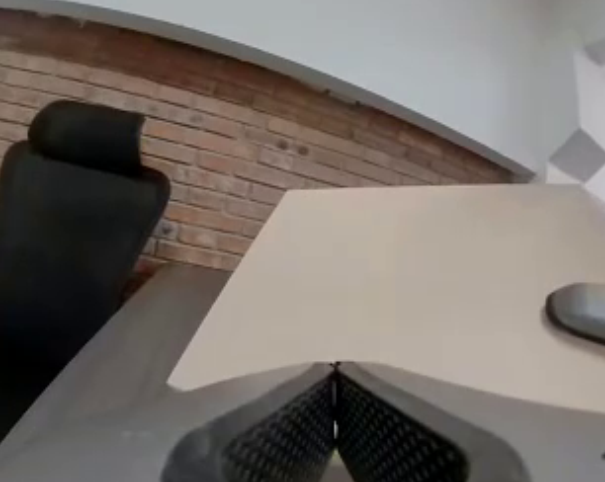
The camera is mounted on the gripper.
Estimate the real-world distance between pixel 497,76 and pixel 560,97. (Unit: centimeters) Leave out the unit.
35

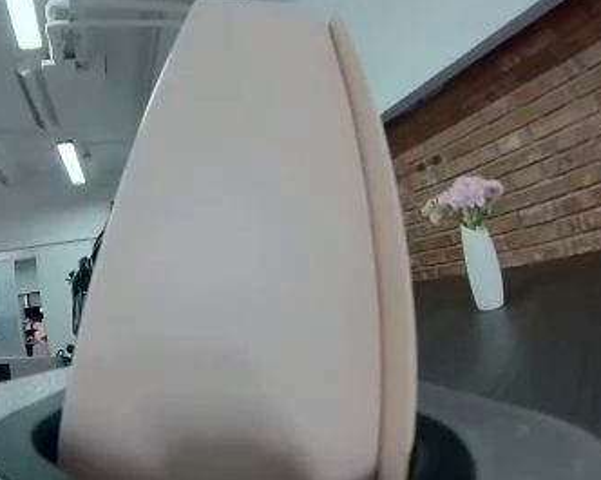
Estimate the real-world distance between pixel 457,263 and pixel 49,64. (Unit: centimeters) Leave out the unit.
277

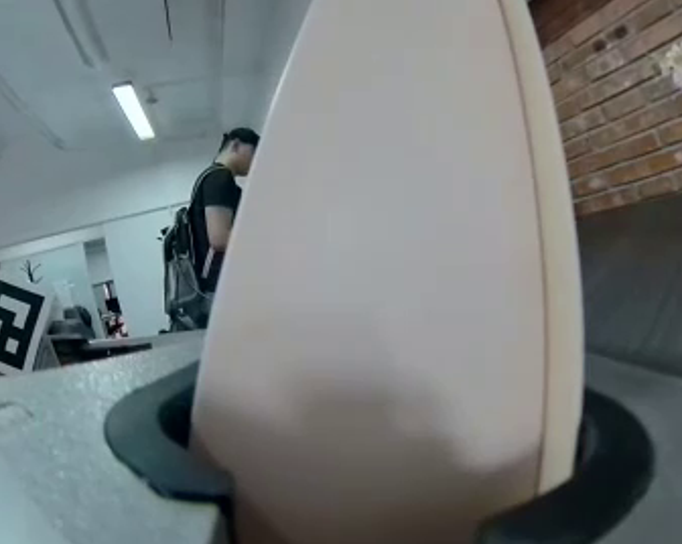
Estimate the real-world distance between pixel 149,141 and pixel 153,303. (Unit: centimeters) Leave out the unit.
229

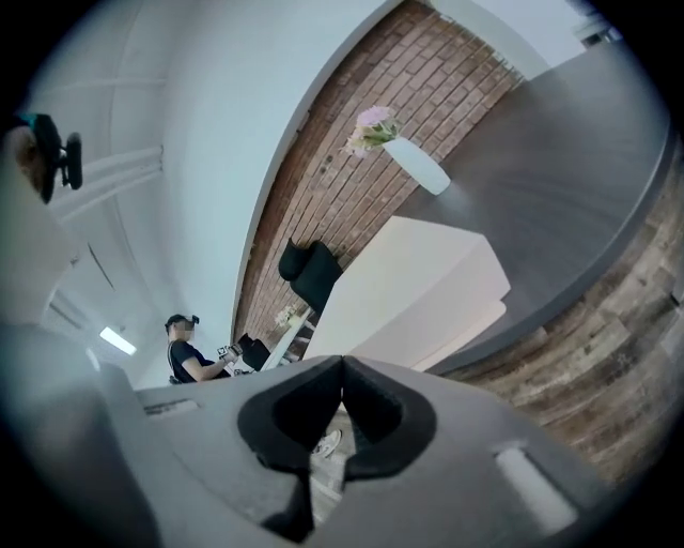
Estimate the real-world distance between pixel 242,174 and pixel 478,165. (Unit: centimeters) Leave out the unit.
108

